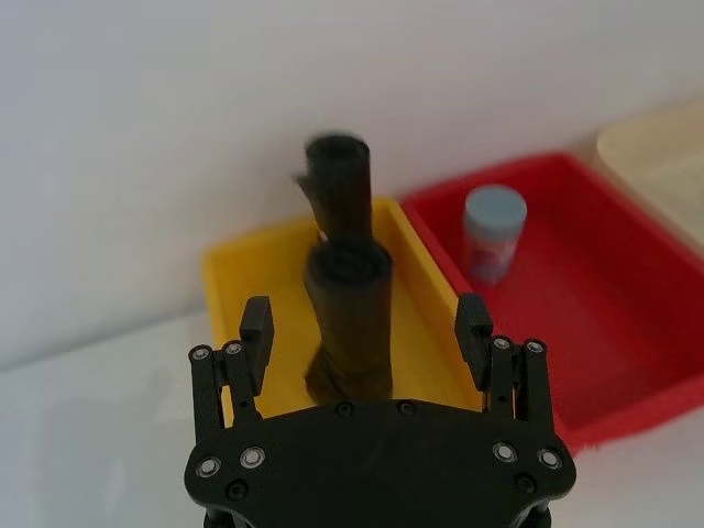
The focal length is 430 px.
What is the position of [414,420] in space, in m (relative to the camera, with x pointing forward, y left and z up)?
(0.109, -0.016, -0.039)

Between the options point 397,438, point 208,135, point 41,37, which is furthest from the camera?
point 208,135

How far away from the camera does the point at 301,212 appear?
0.37 meters

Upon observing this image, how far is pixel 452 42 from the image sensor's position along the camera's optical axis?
0.32 metres

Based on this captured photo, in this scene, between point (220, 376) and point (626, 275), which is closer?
point (220, 376)

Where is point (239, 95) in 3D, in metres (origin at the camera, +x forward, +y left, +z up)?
(0.288, 0.075, 0.114)

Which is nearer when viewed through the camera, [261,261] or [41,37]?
[41,37]

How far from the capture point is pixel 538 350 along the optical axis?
0.14 meters

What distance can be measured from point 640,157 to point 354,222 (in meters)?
0.36

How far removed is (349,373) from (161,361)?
0.665 feet

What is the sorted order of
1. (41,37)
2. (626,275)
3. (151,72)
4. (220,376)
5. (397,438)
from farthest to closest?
(626,275) > (151,72) > (41,37) > (220,376) > (397,438)

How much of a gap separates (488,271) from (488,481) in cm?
31.0

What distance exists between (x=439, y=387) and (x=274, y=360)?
14.0 centimetres

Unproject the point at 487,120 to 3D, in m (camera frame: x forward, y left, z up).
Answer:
(0.384, -0.122, 0.129)

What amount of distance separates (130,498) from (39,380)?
0.471ft

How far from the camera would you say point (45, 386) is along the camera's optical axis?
14.62 inches

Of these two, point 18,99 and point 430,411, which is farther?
point 18,99

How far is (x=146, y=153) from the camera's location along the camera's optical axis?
0.29 m

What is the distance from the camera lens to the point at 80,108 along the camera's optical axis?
257 millimetres

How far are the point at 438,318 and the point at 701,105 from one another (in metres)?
0.41

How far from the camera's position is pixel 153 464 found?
32.8 cm

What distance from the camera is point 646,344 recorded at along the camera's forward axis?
0.35 m

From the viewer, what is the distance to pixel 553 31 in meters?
0.35
